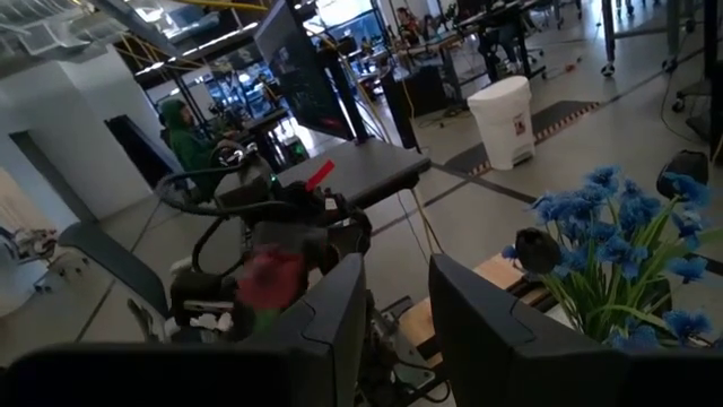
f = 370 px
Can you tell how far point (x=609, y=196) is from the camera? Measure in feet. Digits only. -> 1.1
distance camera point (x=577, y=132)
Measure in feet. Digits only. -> 9.6
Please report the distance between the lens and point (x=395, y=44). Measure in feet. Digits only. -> 16.1
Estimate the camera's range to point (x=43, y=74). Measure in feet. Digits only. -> 15.5
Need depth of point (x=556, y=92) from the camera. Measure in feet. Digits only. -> 12.8
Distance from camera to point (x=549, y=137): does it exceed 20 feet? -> No.
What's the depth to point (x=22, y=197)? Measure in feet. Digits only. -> 15.2
